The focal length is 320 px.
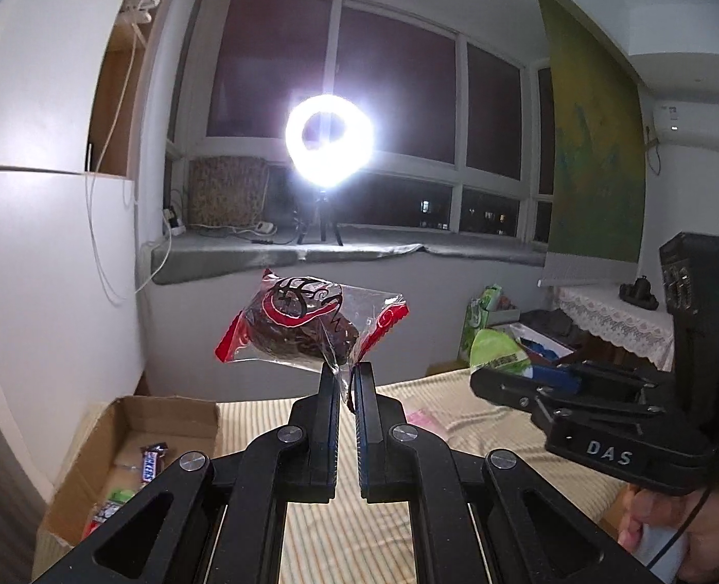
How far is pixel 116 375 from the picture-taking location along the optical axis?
51.3cm

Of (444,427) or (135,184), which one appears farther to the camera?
(135,184)

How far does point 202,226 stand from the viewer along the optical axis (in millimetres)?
1225

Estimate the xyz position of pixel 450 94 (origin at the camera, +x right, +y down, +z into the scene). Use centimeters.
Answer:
(58.5, -124.2, 166.1)

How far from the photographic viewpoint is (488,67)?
66.17 inches

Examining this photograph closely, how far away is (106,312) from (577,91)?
6.420 ft

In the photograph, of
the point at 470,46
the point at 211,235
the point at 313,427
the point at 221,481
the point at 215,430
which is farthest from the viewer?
the point at 470,46

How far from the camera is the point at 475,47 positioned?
5.269 feet

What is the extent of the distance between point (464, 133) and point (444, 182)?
375mm

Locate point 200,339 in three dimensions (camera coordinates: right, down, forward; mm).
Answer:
(-446, 136, 808)

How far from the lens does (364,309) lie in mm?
128

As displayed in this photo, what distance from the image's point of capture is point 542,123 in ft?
6.123

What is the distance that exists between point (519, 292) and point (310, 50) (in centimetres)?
157.0

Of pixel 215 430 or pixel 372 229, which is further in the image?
pixel 372 229

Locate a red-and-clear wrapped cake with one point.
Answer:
(300,328)

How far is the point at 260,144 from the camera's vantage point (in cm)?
135.0

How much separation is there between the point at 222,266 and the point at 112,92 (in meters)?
0.595

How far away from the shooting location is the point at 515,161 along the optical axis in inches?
76.80
